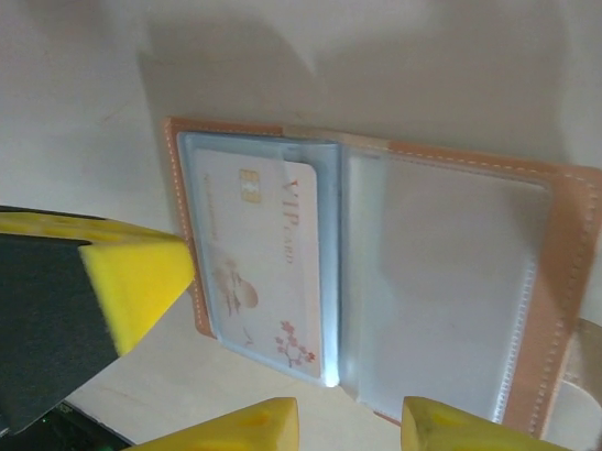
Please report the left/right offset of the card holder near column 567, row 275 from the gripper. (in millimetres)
To line the gripper up with the card holder near column 567, row 275, it needs to move 59 millimetres right.

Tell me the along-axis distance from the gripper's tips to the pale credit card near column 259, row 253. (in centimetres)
Projected onto the approach axis, the distance from the fingertips to the pale credit card near column 259, row 253 comes to 7.3 centimetres.

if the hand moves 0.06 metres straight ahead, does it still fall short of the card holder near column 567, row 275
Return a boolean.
false

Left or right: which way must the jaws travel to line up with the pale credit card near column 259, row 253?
In the photo, the pale credit card near column 259, row 253 is found to the left of the gripper.

